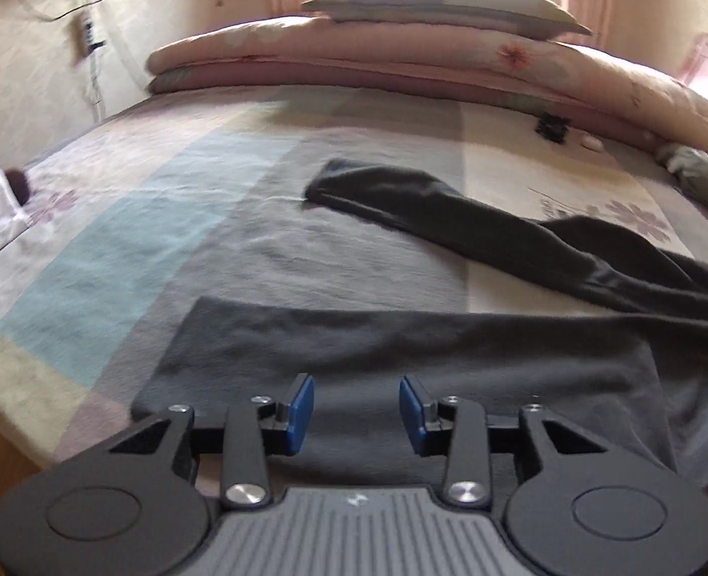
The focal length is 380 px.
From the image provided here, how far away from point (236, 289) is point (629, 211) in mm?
531

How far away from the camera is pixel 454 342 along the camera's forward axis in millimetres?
238

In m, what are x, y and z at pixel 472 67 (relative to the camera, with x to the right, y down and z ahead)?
(0.270, -0.508, 0.729)

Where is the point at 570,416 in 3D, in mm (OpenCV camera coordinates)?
(134, 79, 197)

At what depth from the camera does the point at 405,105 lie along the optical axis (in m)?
0.715

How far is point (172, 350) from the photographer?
0.761ft

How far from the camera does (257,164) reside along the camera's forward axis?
0.460 metres

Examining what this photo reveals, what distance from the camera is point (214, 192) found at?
0.401 m

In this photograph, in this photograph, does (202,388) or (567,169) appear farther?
(567,169)

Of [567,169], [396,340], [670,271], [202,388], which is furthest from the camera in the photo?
[567,169]

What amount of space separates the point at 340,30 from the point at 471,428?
951mm

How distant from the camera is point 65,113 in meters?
1.057

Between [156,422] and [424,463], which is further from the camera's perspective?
[424,463]

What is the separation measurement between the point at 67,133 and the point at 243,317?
151.2cm

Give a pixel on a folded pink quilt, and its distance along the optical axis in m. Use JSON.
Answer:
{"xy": [411, 58], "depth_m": 0.760}

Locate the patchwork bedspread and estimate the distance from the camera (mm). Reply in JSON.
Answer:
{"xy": [158, 235], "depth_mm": 335}

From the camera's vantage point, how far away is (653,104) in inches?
24.36

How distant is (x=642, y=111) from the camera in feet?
2.090

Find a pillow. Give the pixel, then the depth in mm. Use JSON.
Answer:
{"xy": [441, 4], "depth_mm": 703}

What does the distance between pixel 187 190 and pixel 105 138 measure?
431 millimetres
